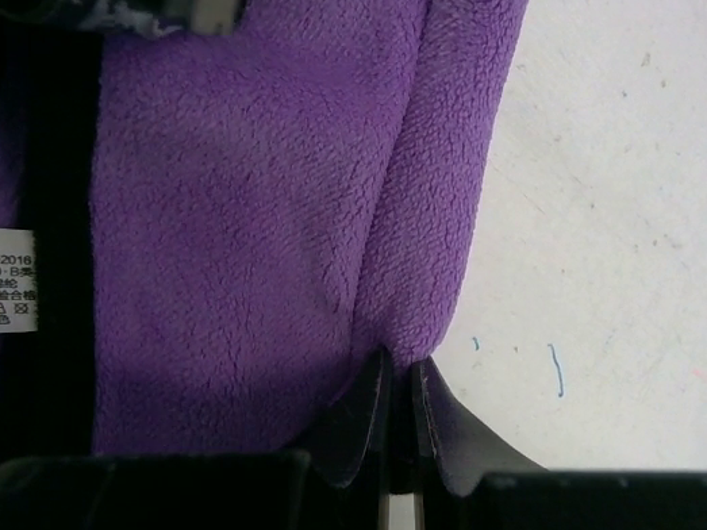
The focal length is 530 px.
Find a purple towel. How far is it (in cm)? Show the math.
Pixel: (289, 165)
Opposite edges: (92, 211), (475, 211)
Apparent span = 475 - 92 = 383 px
Physical span ≈ 9.2 cm
Distance from the camera = focal length · physical span / apparent span = 530 · 9.2 / 383 = 12.7 cm
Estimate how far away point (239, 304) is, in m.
0.127
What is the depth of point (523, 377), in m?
0.203
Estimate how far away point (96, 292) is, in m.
0.113
